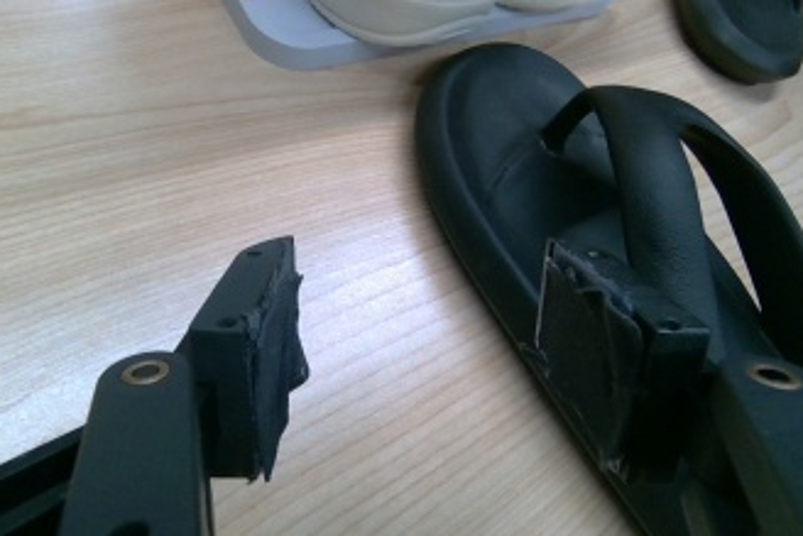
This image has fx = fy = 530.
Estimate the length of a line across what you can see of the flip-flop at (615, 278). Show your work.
True size ~ 11.5 cm
Edge pixels: (517, 347), (767, 174)
Size in pixels = sqrt((767 - 517)**2 + (347 - 174)**2) = 304 px
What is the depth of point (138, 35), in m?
0.207
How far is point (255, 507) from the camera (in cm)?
15.0
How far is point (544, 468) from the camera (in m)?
0.184
